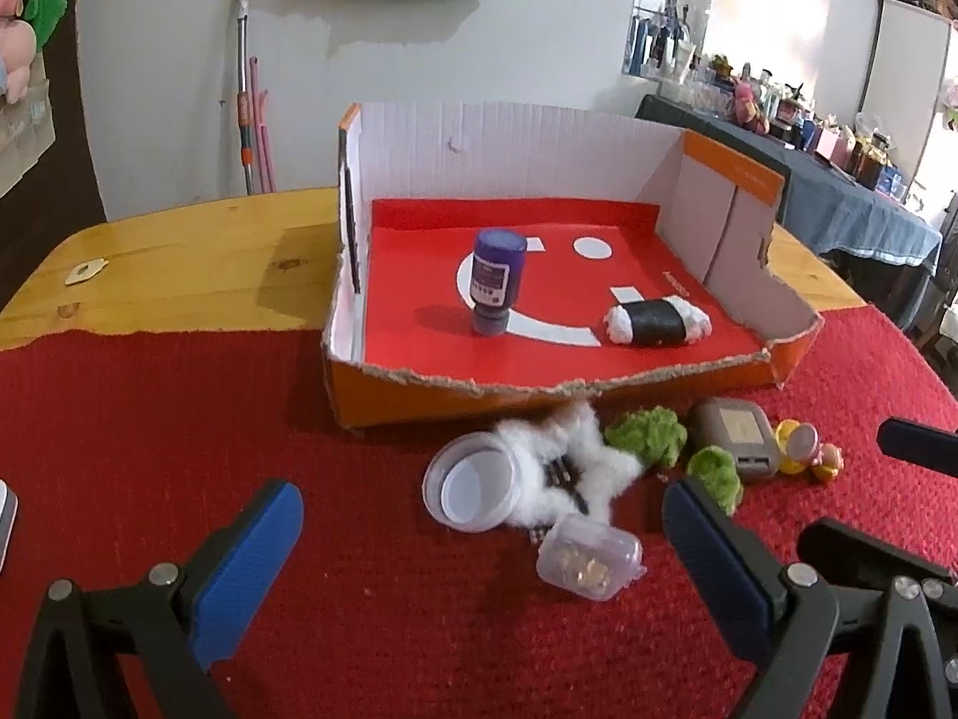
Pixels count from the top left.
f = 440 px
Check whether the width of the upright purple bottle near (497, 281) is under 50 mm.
yes
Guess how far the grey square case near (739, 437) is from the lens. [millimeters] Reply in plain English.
About 186 mm.
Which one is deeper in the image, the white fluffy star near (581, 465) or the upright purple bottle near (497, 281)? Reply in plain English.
The farther one is the upright purple bottle.
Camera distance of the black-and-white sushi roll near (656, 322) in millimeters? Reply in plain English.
About 245 mm.
